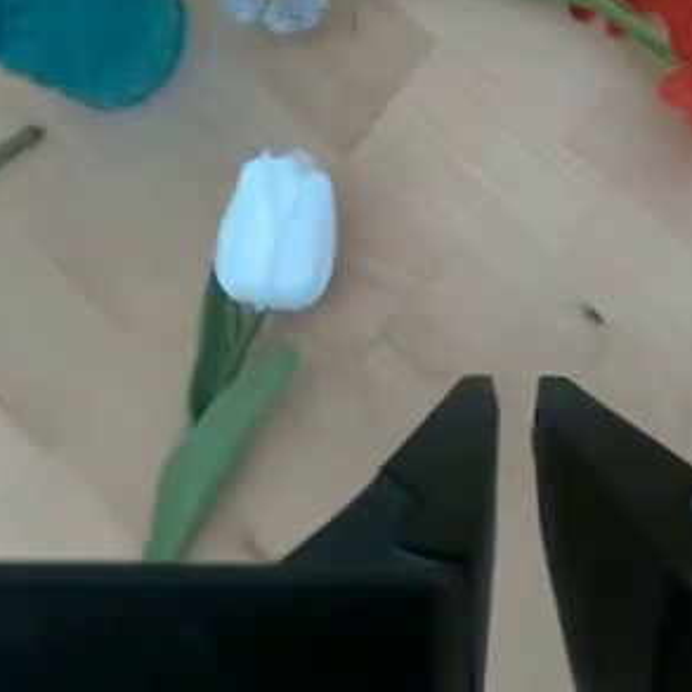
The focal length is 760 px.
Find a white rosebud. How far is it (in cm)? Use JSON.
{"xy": [279, 232], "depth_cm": 21.2}
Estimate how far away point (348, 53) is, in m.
0.246
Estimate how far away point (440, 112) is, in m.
0.239
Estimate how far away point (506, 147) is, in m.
0.235
